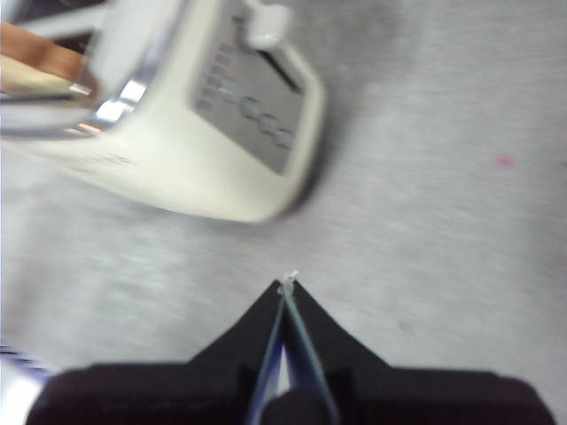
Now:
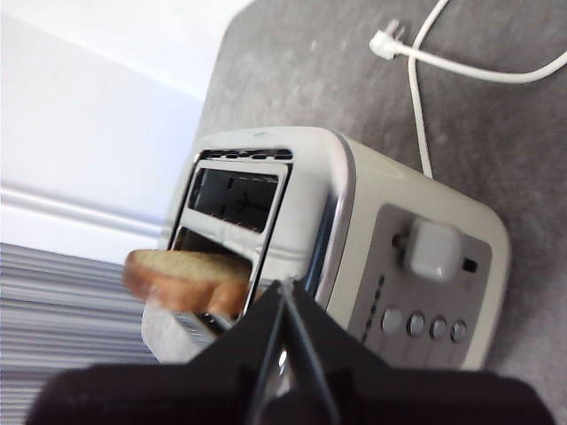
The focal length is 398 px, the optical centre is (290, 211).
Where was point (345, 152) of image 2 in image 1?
out of view
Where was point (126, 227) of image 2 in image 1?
out of view
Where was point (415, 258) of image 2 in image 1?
[252, 19]
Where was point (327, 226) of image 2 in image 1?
out of view
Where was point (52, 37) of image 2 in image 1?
out of view
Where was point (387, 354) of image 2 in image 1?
[224, 126]
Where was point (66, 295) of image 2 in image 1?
out of view
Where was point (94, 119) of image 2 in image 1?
out of view
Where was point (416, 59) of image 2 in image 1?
out of view
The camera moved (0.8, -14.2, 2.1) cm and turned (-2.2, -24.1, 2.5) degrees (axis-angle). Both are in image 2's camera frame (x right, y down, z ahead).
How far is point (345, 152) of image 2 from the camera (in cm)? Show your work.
Same point in image 1: out of view, so can't triangulate
Depth ≈ 20.6 cm
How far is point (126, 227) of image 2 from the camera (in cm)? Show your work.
Same point in image 1: out of view, so can't triangulate
Depth ≈ 151.7 cm
